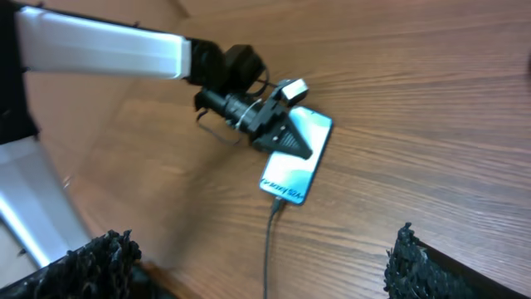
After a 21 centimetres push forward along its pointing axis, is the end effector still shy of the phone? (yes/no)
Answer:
Yes.
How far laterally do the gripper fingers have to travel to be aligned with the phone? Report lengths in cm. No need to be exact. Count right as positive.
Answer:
4
